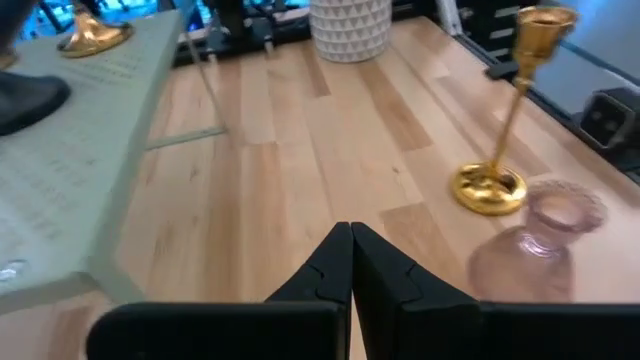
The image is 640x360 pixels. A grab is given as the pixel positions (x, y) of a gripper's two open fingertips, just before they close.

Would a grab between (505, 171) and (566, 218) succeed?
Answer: No

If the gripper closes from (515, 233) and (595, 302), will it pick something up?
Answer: No

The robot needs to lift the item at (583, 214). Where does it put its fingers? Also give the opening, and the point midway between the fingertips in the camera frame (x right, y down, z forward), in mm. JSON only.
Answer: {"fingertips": [[485, 244], [610, 224]], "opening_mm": 80, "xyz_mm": [145, 33, 207]}

